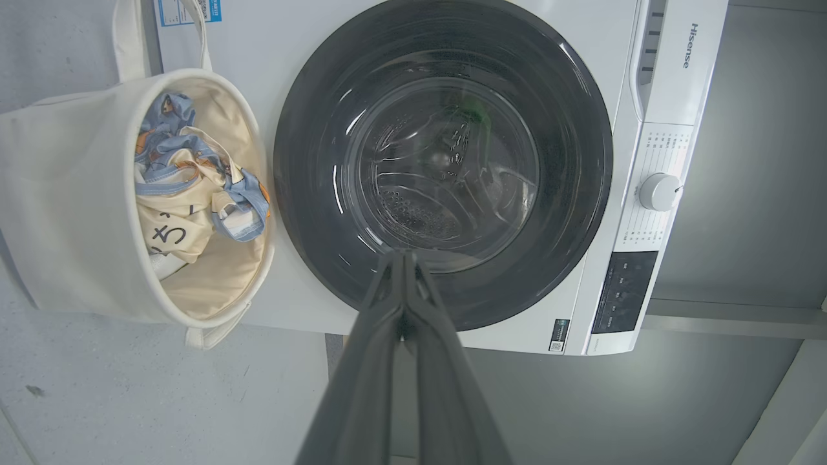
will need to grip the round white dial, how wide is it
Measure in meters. 0.050 m
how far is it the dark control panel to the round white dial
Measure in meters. 0.165 m
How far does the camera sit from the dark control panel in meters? 0.500 m
